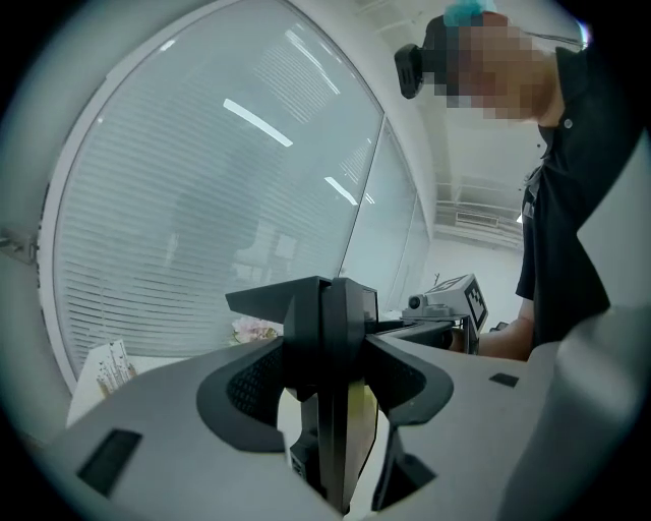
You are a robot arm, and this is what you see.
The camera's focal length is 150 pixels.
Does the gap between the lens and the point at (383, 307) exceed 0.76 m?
Yes

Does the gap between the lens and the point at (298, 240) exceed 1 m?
No

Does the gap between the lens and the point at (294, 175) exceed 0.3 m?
Yes

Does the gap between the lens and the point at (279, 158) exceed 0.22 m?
Yes

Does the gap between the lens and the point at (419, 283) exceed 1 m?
Yes

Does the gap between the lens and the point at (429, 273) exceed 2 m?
Yes

